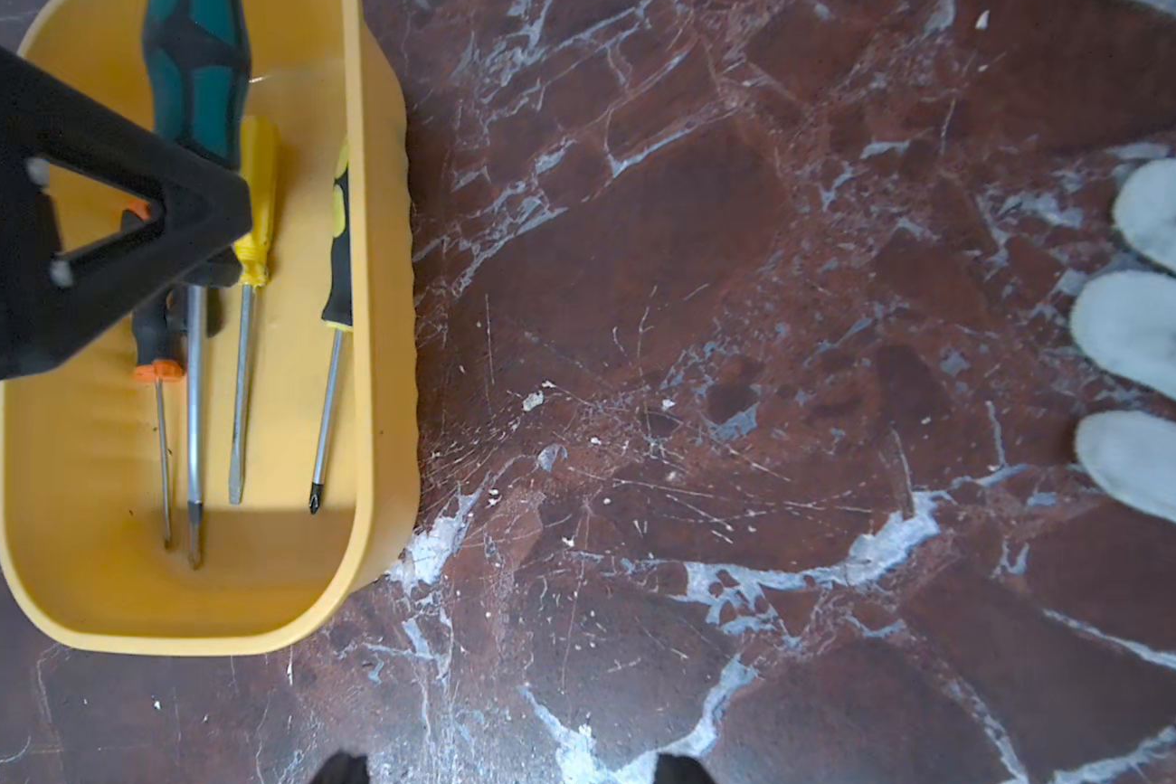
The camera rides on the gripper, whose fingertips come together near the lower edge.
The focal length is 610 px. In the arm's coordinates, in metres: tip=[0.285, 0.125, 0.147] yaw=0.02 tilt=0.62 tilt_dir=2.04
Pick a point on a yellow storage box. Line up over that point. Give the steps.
Yellow storage box: pixel (114, 594)
Going straight down, the gripper lands at: (624, 609)
Gap right in the picture ≈ -0.203 m
Gap up in the picture ≈ -0.001 m
Picture right, in the arm's axes = (cos(yaw), sin(yaw)) = (cos(0.02), sin(0.02)) = (1.000, 0.020)
Picture up, in the arm's axes = (-sin(yaw), cos(yaw)) = (-0.020, 1.000)
Move = gap right × picture right + gap up × picture up = -0.203 × (1.000, 0.020) + (-0.001) × (-0.020, 1.000) = (-0.203, -0.005) m
Target = tip + move = (0.285, 0.125) + (-0.203, -0.005) = (0.082, 0.120) m
Length of the move = √((-0.203)² + (-0.005)²) = 0.203 m
Lined up before the move (within 0.02 m)? 0.203 ≥ 0.02, so no
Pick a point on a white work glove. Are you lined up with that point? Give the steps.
White work glove: pixel (1139, 455)
Going straight down, the gripper lands at: (624, 609)
Gap right in the picture ≈ 0.155 m
Gap up in the picture ≈ 0.054 m
Picture right, in the arm's axes = (cos(yaw), sin(yaw)) = (cos(0.02), sin(0.02)) = (1.000, 0.020)
Picture up, in the arm's axes = (-sin(yaw), cos(yaw)) = (-0.020, 1.000)
Move = gap right × picture right + gap up × picture up = 0.155 × (1.000, 0.020) + 0.054 × (-0.020, 1.000) = (0.154, 0.057) m
Target = tip + move = (0.285, 0.125) + (0.154, 0.057) = (0.439, 0.182) m
Length of the move = √(0.154² + 0.057²) = 0.164 m
Lined up (within 0.02 m)? 0.164 ≥ 0.02, so no
